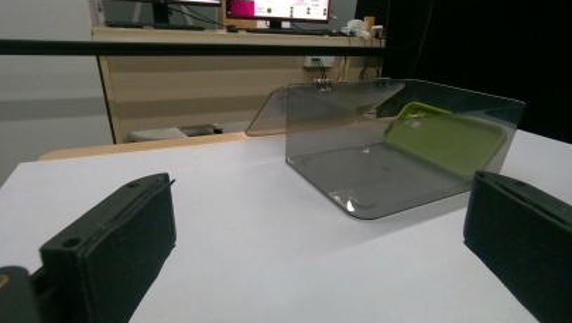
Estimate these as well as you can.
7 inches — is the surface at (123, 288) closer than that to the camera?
Yes
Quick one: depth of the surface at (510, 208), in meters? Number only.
0.075
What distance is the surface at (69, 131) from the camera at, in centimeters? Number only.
121.8
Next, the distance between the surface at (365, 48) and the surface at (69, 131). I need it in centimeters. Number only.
126.9
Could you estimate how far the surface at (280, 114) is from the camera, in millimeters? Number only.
448
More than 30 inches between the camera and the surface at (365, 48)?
Yes
